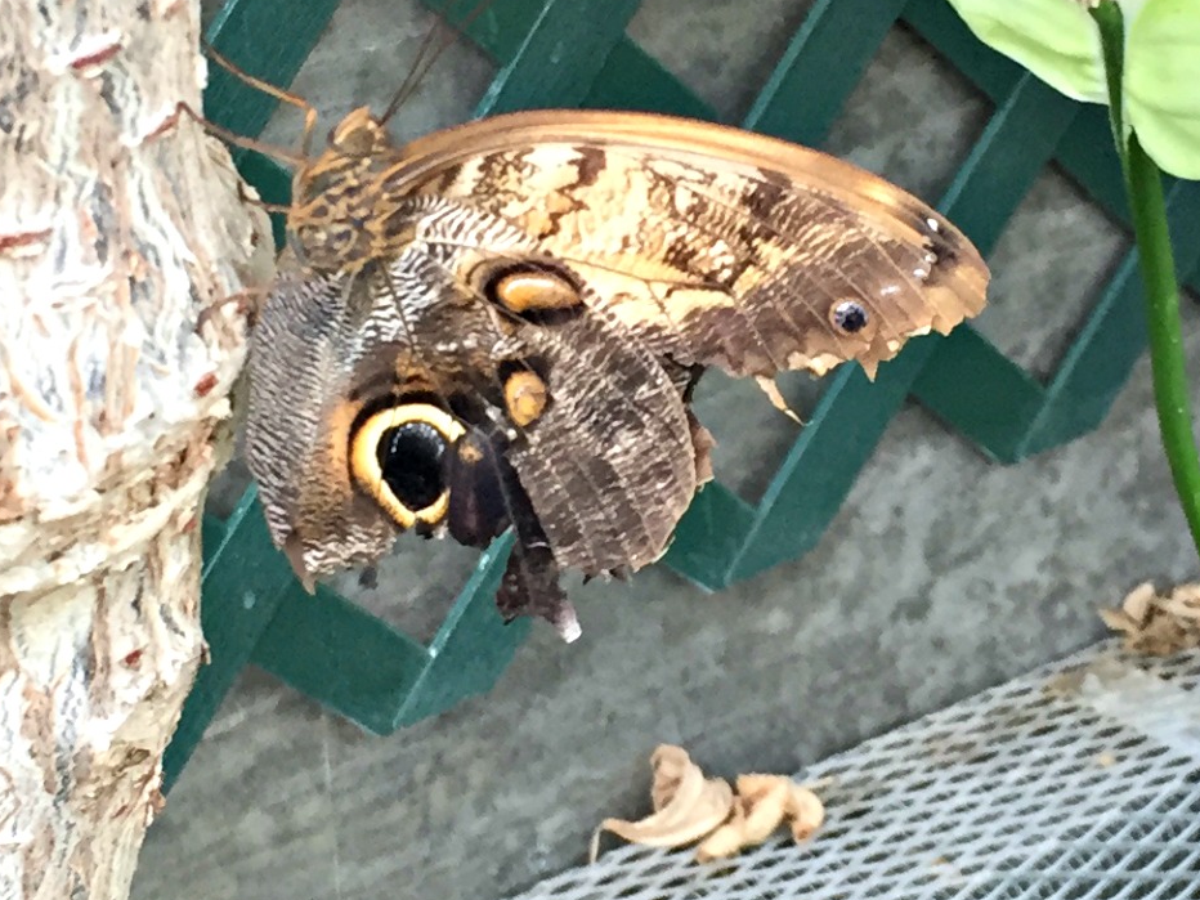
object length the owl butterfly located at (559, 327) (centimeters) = 10.6
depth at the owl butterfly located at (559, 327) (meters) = 0.597
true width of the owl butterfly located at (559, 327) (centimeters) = 6.8
